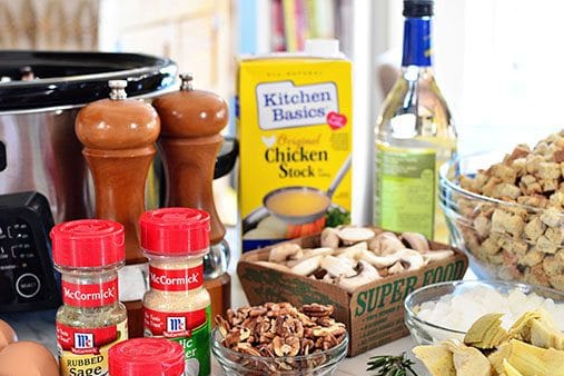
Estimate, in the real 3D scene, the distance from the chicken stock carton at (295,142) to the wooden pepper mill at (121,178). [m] 0.211 meters
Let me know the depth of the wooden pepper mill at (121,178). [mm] 1052 millimeters
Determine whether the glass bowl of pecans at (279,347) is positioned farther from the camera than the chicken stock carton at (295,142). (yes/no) no
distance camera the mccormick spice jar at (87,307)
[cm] 98.6 centimeters
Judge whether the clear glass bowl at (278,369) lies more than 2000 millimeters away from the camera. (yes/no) no
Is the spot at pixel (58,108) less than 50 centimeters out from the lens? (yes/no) no
